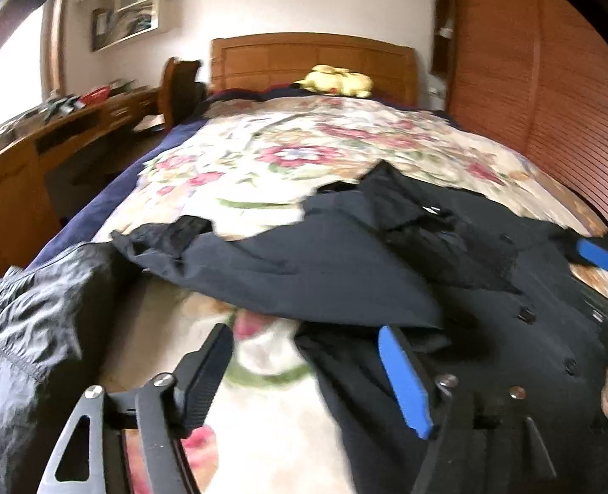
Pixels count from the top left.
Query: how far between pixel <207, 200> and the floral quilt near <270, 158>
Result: 0.220 metres
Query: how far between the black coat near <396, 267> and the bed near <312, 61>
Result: 1.731 metres
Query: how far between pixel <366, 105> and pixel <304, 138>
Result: 0.818 metres
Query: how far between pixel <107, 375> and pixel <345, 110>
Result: 1.392 metres
